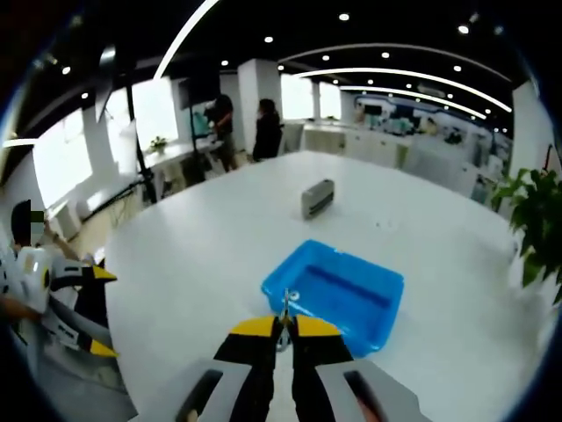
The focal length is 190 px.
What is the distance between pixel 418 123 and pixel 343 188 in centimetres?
539.8

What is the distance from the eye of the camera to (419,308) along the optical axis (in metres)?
0.22

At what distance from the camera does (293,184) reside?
641 mm

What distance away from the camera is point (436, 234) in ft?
1.18

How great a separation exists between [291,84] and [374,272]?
18.815 feet

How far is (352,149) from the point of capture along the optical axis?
2.43 metres

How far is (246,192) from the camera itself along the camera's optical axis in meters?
0.61

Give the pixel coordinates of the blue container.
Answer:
[391,303]

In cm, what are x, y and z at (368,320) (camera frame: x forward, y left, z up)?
(22.0, -12.1, -13.6)

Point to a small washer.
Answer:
(291,296)

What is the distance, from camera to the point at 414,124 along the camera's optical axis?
3.68m

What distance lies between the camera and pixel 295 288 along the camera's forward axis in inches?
11.06

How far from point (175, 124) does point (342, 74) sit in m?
4.97

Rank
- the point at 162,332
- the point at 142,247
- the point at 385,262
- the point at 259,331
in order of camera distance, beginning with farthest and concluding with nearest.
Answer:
the point at 142,247 → the point at 385,262 → the point at 162,332 → the point at 259,331

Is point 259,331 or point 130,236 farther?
point 130,236

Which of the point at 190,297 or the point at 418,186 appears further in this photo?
the point at 418,186

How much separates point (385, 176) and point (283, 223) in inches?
22.03

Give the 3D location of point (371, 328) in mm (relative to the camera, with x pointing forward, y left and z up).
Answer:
(208, -123, -144)

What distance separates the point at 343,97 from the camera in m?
4.97
